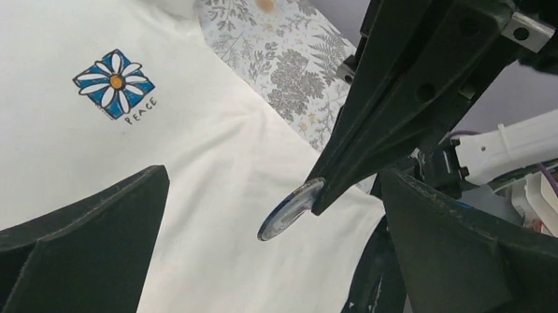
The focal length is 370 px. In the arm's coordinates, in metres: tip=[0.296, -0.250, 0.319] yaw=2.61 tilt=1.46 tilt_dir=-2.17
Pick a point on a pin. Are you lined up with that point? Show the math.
Pin: pixel (299, 202)
Spot straight below the gripper: (120, 281)
Error right in the picture ≈ 0.026 m
Error up in the picture ≈ 0.001 m
Picture right, in the arm's axes = (cos(yaw), sin(yaw)) = (cos(2.61), sin(2.61)) = (-0.862, 0.507)
Picture up, in the arm's axes = (-sin(yaw), cos(yaw)) = (-0.507, -0.862)
Move = error right * picture right + error up * picture up = 0.026 * (-0.862, 0.507) + 0.001 * (-0.507, -0.862) = (-0.023, 0.012) m
New position = tip + move = (0.296, -0.250) + (-0.023, 0.012) = (0.273, -0.238) m
Length of the move = sqrt((-0.023)^2 + 0.012^2) = 0.026 m
Lined up (within 0.02 m)? 0.026 >= 0.02, so no
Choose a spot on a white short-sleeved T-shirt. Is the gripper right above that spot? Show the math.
White short-sleeved T-shirt: pixel (107, 85)
Spot straight below the gripper: (120, 281)
Error right in the picture ≈ -0.067 m
Error up in the picture ≈ 0.215 m
Picture right, in the arm's axes = (cos(yaw), sin(yaw)) = (cos(2.61), sin(2.61)) = (-0.862, 0.507)
Picture up, in the arm's axes = (-sin(yaw), cos(yaw)) = (-0.507, -0.862)
Move = error right * picture right + error up * picture up = -0.067 * (-0.862, 0.507) + 0.215 * (-0.507, -0.862) = (-0.051, -0.219) m
New position = tip + move = (0.296, -0.250) + (-0.051, -0.219) = (0.245, -0.469) m
Length of the move = sqrt((-0.051)^2 + (-0.219)^2) = 0.225 m
Lined up (within 0.02 m)? 0.225 >= 0.02, so no
